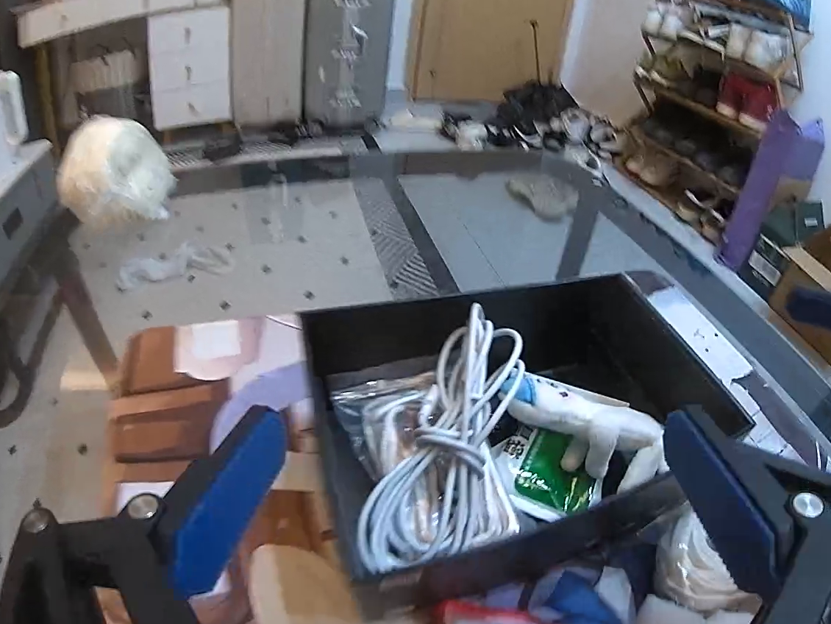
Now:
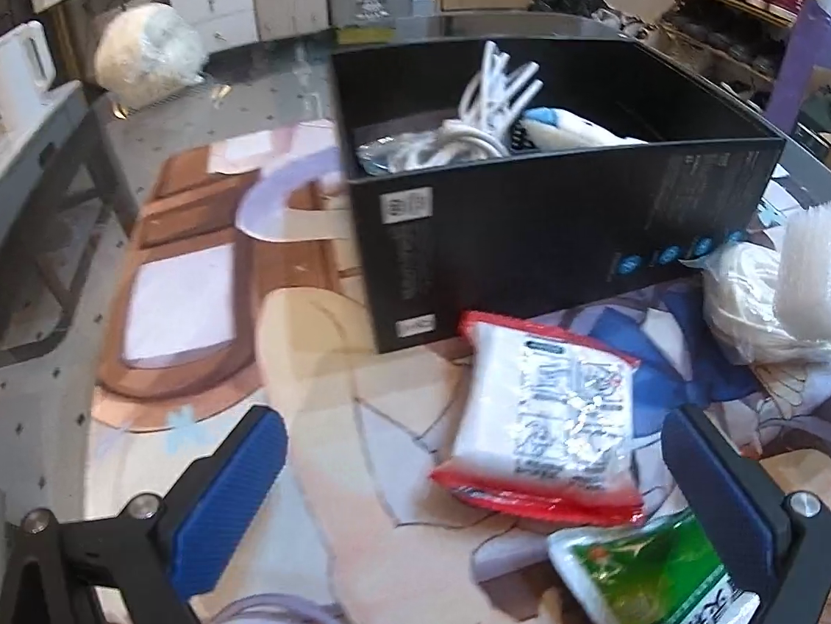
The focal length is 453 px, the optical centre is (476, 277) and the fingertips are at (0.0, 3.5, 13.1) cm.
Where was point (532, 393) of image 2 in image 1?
out of view
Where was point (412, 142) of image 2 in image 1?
[385, 394]
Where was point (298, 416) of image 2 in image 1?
out of view
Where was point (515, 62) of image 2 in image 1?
[498, 331]
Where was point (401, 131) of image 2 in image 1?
[374, 379]
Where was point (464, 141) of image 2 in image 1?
[446, 450]
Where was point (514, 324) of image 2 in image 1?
[485, 612]
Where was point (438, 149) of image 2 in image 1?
[419, 450]
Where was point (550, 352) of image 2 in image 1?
out of view
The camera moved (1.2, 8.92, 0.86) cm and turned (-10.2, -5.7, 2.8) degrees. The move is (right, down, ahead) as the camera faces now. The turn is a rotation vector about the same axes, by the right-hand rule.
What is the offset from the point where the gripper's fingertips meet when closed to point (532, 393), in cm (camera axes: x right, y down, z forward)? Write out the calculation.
Same point in image 1: out of view, so can't triangulate
Depth: about 12.6 cm
Right of the camera = (x - centre x) * depth / focal length = (532 - 476) * 12.6 / 453 = 1.6 cm
Down from the camera = (y - centre y) * depth / focal length = (393 - 277) * 12.6 / 453 = 3.2 cm
Offset = (right, down, depth) - fingertips = (1.6, 3.2, 12.6) - (0.0, 3.5, 13.1) = (1.6, -0.3, -0.5) cm
Would the fingertips close on that exact spot? yes
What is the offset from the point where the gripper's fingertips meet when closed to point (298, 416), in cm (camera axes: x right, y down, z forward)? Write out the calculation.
Same point in image 1: out of view, so can't triangulate
Depth: about 14.2 cm
Right of the camera: about -6.1 cm
Down from the camera: about 4.8 cm
Offset = (right, down, depth) - fingertips = (-6.1, 4.8, 14.2) - (0.0, 3.5, 13.1) = (-6.1, 1.3, 1.1) cm
Would the fingertips close on that exact spot? no
